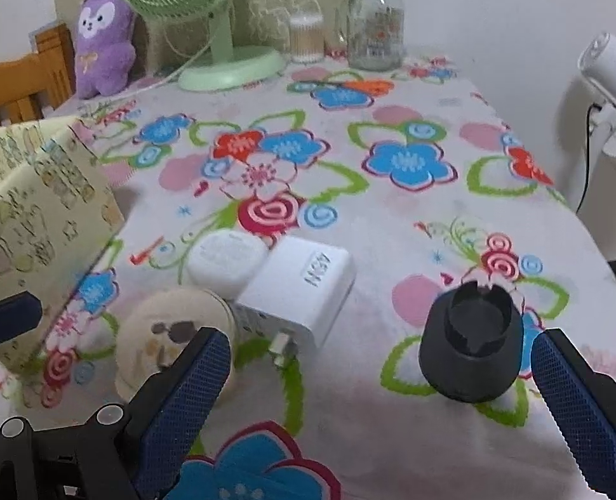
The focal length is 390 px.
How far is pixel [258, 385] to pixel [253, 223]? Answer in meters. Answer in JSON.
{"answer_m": 0.126}
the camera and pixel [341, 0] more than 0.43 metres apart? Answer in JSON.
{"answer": true}
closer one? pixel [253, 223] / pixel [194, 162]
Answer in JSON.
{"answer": "pixel [253, 223]"}
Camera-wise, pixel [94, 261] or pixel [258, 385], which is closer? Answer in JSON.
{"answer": "pixel [258, 385]"}
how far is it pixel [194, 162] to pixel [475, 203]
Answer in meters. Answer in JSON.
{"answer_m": 0.255}
